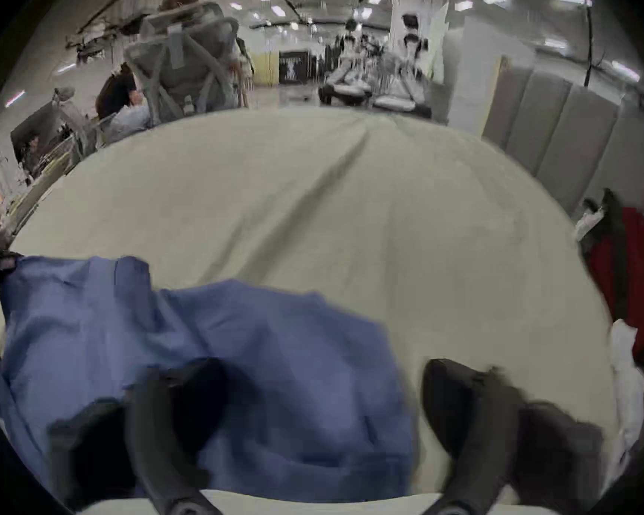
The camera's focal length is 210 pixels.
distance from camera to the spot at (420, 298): 13.3 cm
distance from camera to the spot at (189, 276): 13.8 cm
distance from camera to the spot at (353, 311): 12.7 cm
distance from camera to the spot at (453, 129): 54.5 cm
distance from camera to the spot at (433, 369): 7.4 cm
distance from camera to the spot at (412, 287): 13.9 cm
